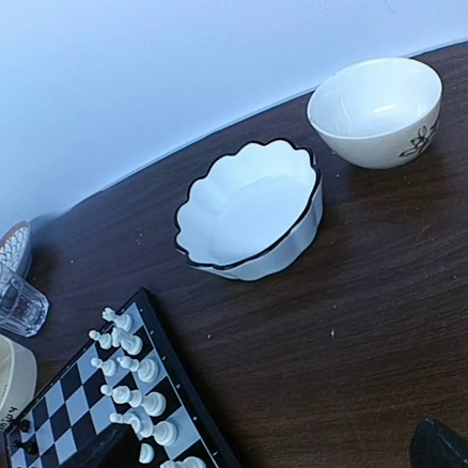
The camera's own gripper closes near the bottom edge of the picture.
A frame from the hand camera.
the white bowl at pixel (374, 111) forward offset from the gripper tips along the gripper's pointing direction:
280 millimeters
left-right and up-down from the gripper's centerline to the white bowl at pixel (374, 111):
right: 97 millimeters / up: 83 millimeters
